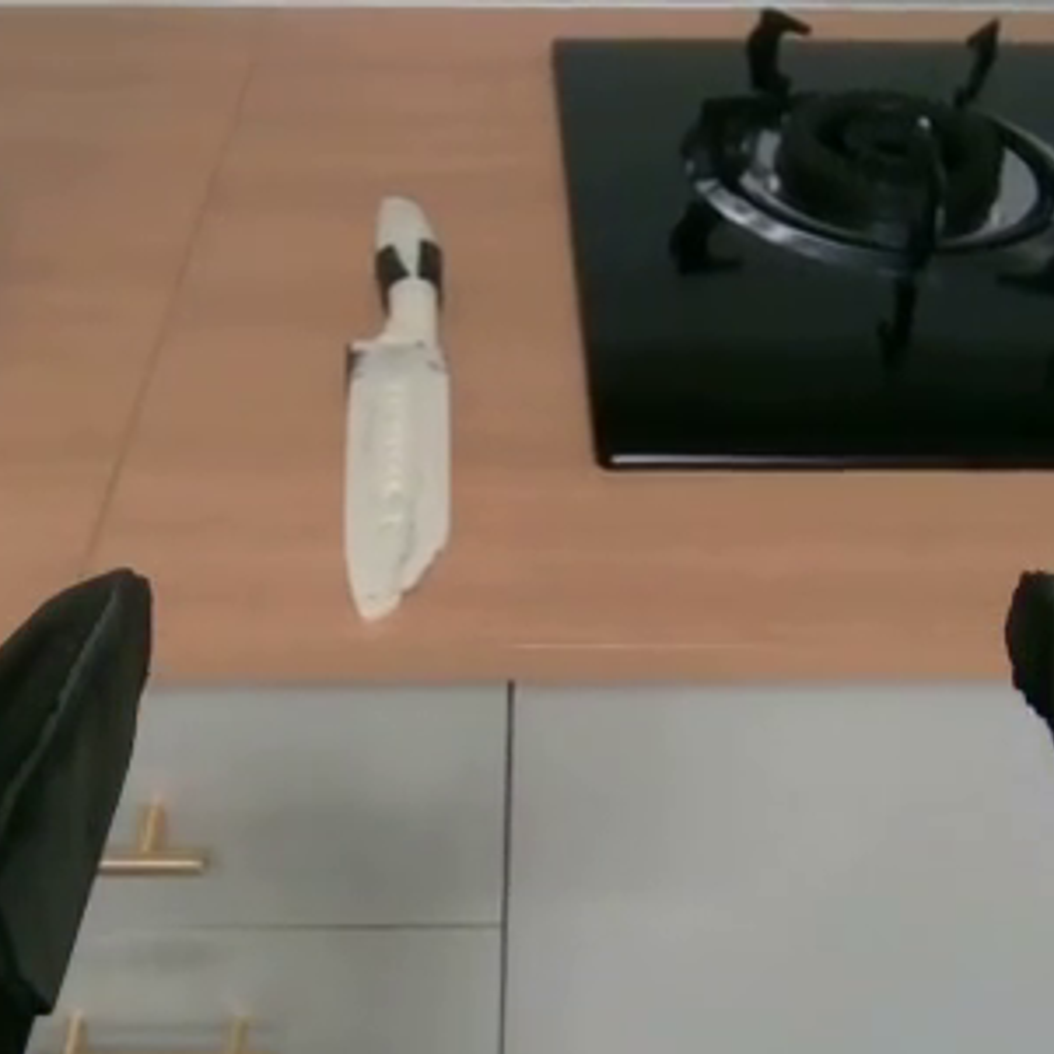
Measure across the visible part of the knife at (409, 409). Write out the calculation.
Real span ≈ 4.3 cm
Edge pixels: (348, 409), (449, 409)
Span in pixels = 449 − 348 = 101 px
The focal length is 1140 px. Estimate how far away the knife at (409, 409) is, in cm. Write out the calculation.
Depth = focal length × real span / span in pixels = 1140 × 4.3 / 101 = 48.5 cm
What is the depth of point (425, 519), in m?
0.447
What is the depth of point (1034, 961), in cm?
67.0
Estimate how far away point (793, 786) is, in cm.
51.9
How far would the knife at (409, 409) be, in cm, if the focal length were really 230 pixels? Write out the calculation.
Depth = focal length × real span / span in pixels = 230 × 4.3 / 101 = 9.8 cm
